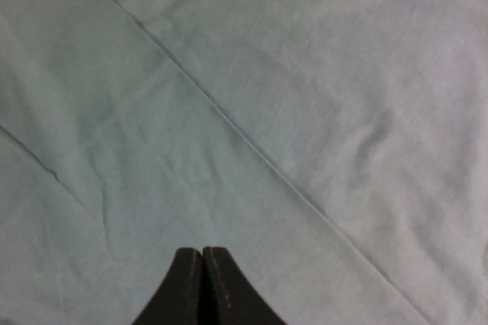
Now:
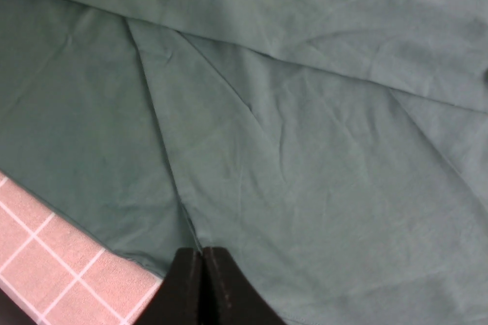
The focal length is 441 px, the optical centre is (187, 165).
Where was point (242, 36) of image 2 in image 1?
[28, 75]
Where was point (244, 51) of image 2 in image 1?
[32, 98]
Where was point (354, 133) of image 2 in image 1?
[192, 184]
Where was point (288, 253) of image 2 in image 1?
out of view
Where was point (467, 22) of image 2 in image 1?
[314, 13]
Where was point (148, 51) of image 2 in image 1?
out of view
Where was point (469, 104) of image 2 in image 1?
[326, 121]
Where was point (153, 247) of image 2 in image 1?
out of view
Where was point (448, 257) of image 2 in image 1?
[320, 315]
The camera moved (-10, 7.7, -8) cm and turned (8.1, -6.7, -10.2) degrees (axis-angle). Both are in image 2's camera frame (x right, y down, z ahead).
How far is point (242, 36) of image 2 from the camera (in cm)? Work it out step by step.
Same point in image 1: (28, 75)
Lens distortion: small
Without the rotation = (28, 75) rotated by (-8.1, 6.7, 10.2) degrees = (99, 119)
Parallax in x = 99 - 242 = -143 px
Pixels from centre = 99 - 187 = -88 px
Depth = (focal length * move right - pixels from centre * move ahead) / parallax = (441 * (-10) - (-88) * (-8)) / (-143) = (-4410 - 704) / (-143) = -5114 / (-143) = 35.8 cm
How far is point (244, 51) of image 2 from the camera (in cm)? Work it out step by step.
Same point in image 1: (32, 98)
Lens distortion: small
Without the rotation = (32, 98) rotated by (-8.1, 6.7, 10.2) degrees = (98, 141)
Parallax in x = 98 - 244 = -146 px
Pixels from centre = 98 - 187 = -89 px
Depth = (focal length * move right - pixels from centre * move ahead) / parallax = (441 * (-10) - (-89) * (-8)) / (-146) = (-4410 - 712) / (-146) = -5122 / (-146) = 35.1 cm
